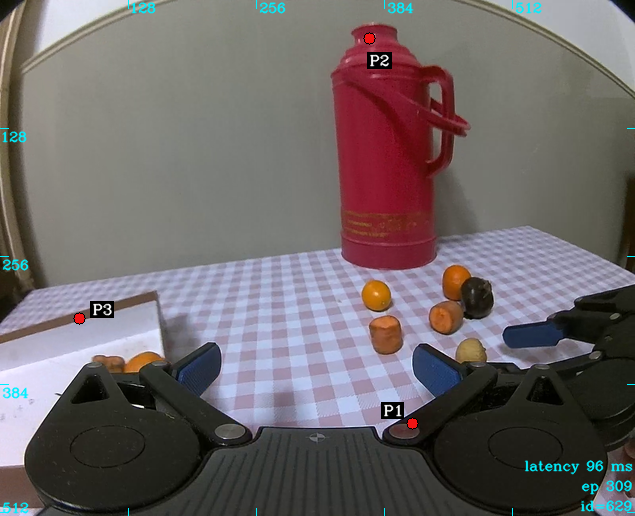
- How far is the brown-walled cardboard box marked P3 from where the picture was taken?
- Roughly 24.5 cm.
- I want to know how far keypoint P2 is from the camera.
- Roughly 32.4 cm.
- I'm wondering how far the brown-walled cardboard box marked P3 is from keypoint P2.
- Roughly 52.1 cm.
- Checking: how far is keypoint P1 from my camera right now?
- Roughly 6.5 cm.
